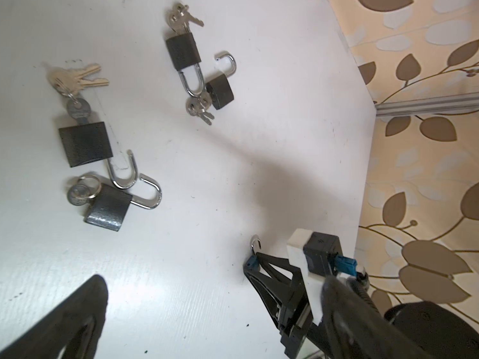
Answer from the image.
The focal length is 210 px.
What sign is the black-bodied padlock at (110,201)'s horizontal offset from centre if rightward counts as positive, positive or negative?
1. positive
2. negative
Answer: 2.
Would the small silver key at (78,106) have a bigger row number than the black-bodied padlock in an image array where row 0 is the top?
1. no
2. yes
Answer: 1.
Tearing strips off a print of this image starting at its bottom, which of the small silver key at (78,106) or the black-bodied padlock is torn away first?
1. the small silver key
2. the black-bodied padlock
Answer: 2.
